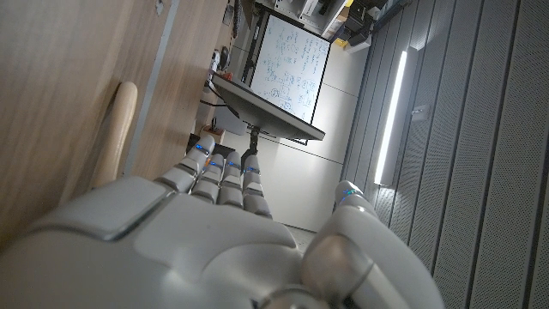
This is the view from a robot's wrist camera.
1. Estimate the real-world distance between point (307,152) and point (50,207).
Straight line: 2.368 m.
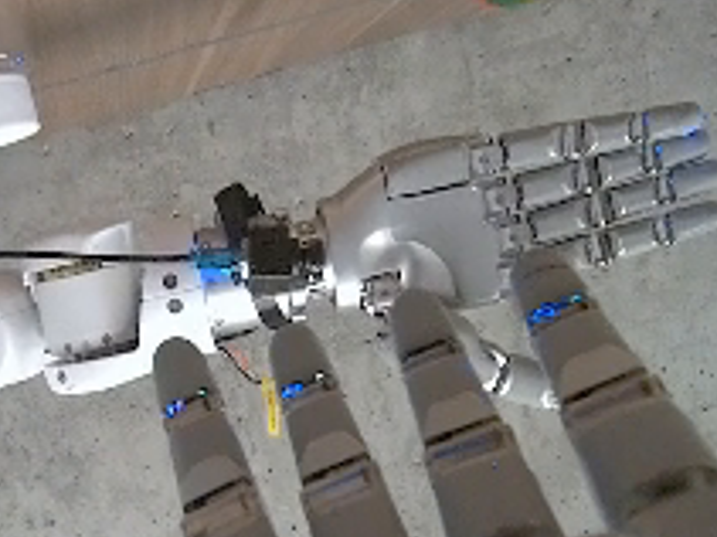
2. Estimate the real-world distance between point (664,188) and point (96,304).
Straight line: 0.302 m.
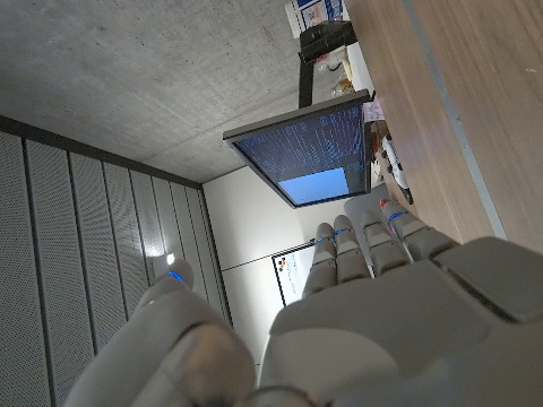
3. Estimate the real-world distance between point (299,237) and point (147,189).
Straight line: 1.305 m.
